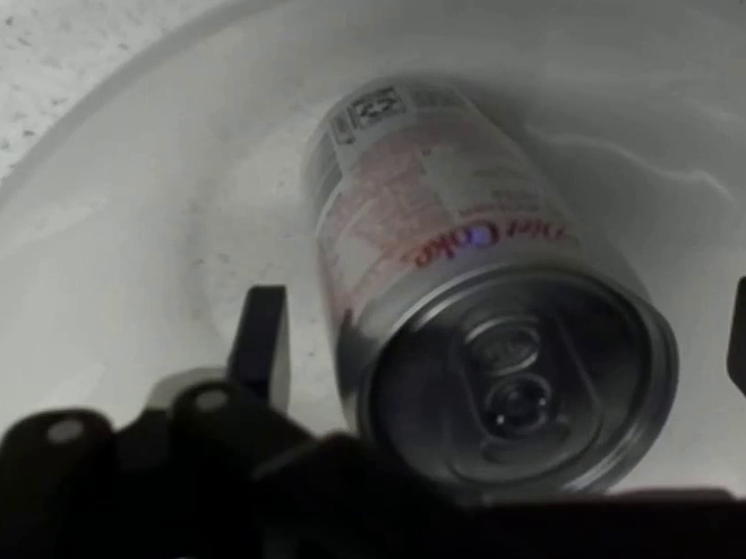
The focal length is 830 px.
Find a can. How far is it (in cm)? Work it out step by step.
Pixel: (500, 347)
Endpoints: (345, 415), (565, 208)
Apparent span = √((565 - 345)² + (415 - 208)²) = 302 px
Real span ≈ 5.1 cm
Depth = focal length × real span / apparent span = 830 × 5.1 / 302 = 14.0 cm
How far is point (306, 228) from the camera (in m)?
0.23
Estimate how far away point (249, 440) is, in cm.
10.3
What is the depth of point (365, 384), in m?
0.13
